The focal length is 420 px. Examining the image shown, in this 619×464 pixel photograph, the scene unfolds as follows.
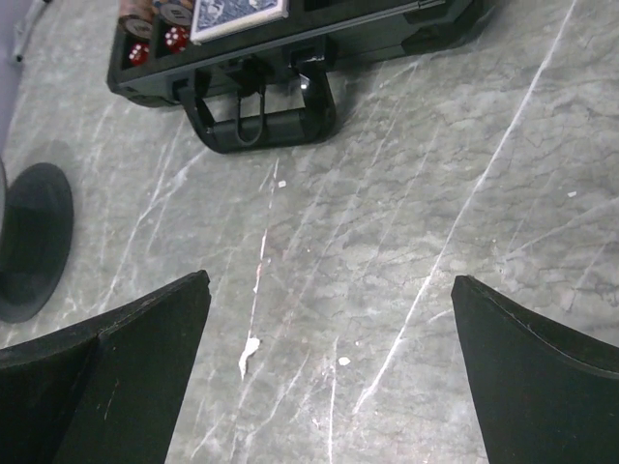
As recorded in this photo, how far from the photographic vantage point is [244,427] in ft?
1.033

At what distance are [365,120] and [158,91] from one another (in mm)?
204

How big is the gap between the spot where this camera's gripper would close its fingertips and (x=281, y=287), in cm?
17.2

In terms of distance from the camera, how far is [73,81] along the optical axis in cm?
55.6

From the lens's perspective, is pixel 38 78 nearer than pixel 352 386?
No

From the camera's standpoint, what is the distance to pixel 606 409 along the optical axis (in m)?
0.058

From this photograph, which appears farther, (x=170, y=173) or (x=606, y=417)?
(x=170, y=173)

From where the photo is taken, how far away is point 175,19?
367 mm

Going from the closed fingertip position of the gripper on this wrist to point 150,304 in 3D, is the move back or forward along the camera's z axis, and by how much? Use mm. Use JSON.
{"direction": "back", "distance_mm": 37}

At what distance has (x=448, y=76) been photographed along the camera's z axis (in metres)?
0.271

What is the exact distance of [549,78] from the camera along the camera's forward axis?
0.235 meters

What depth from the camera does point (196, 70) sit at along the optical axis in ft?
1.107

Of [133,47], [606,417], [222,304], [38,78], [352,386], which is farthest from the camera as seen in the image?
[38,78]

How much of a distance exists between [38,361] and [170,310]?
0.046m

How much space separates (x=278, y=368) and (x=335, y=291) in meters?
0.072

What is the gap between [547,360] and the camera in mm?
76

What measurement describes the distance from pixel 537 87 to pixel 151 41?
0.316 meters

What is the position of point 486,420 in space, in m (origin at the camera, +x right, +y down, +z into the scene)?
(0.048, 0.052, 0.111)

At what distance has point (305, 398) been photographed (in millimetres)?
290

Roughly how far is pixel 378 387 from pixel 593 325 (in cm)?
12.8

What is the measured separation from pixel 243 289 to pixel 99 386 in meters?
0.251

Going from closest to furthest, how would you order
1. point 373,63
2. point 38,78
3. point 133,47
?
point 373,63 → point 133,47 → point 38,78

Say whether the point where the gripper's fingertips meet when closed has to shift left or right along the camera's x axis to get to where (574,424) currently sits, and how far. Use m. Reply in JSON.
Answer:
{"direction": "right", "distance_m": 0.037}

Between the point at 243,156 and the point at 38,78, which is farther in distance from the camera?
the point at 38,78

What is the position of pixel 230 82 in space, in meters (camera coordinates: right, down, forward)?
(-0.063, -0.121, 0.346)

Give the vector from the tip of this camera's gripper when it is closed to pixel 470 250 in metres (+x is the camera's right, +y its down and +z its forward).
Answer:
(0.089, -0.007, 0.095)

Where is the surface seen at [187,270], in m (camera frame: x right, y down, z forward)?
(-0.106, 0.033, 0.378)
